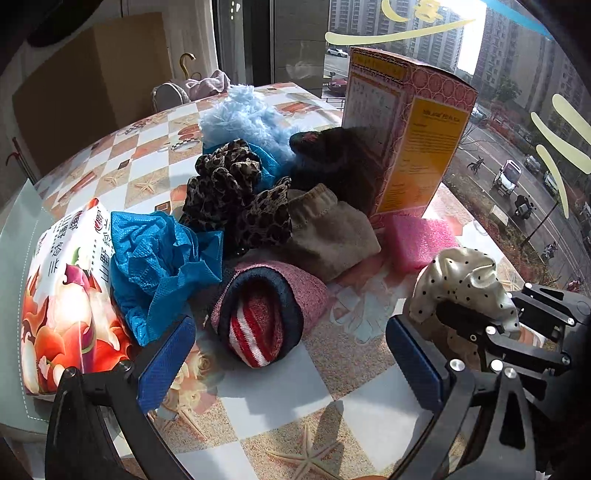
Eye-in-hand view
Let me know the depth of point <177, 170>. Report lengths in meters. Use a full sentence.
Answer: The z-distance from the camera to point <177, 170> is 0.264m.
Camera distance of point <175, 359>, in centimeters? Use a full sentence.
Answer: Relative to the camera, point <175, 359> sits at a depth of 8.6cm.
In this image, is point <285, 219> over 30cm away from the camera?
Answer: No
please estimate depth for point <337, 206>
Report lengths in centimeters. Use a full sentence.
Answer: The range from the camera to point <337, 206> is 16.8cm.
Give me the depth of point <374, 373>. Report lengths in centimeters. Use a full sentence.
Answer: Point <374, 373> sits 13.4cm from the camera.
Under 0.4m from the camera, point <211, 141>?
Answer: Yes
